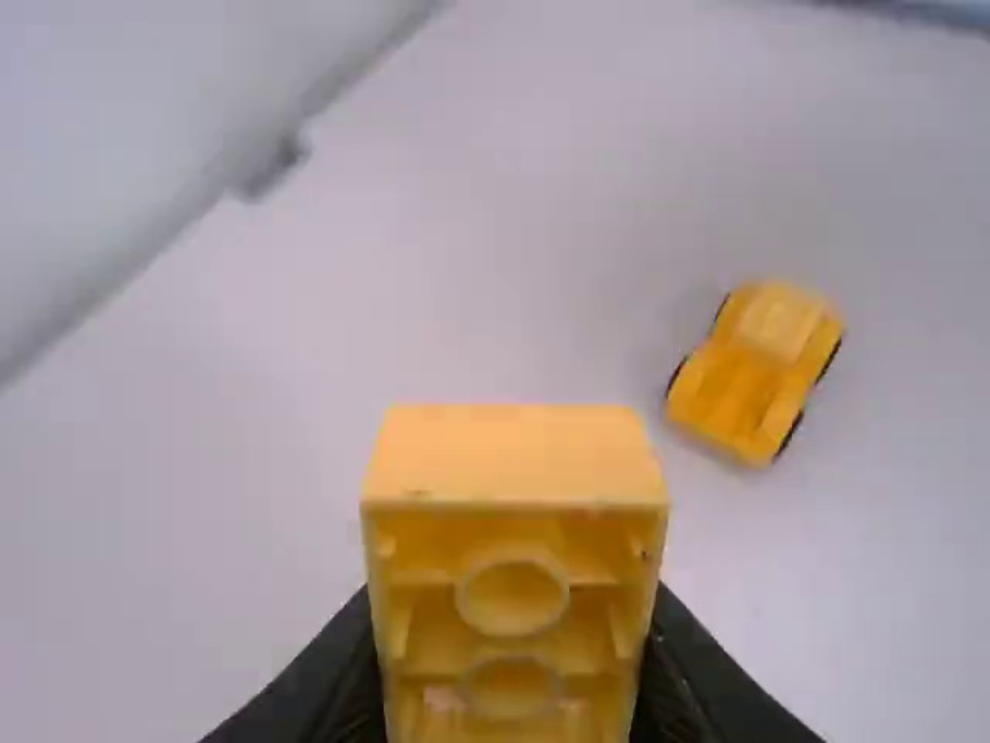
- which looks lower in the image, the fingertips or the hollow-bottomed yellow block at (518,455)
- In the image, the fingertips appear lower than the hollow-bottomed yellow block at (518,455).
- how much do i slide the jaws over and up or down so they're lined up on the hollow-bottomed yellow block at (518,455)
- 0.001m right and 0.032m up, roughly.
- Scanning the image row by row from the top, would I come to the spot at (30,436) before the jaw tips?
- Yes.
